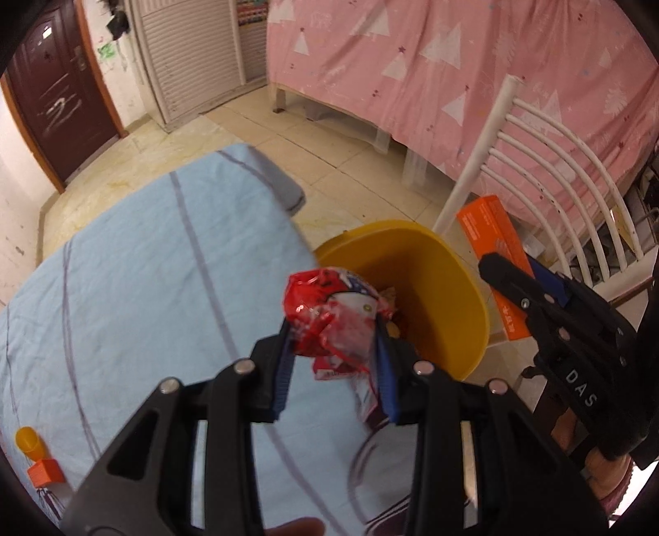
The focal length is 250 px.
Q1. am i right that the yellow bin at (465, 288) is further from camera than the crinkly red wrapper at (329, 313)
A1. yes

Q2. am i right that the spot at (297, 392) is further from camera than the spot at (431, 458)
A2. yes

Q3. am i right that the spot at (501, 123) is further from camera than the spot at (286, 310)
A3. yes

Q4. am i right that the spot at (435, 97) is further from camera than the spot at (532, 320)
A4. yes

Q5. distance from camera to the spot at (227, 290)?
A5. The spot at (227, 290) is at a depth of 16.1cm.

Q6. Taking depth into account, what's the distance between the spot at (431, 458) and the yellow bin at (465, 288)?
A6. In the real scene, the spot at (431, 458) and the yellow bin at (465, 288) are separated by 30.4cm, point to point.

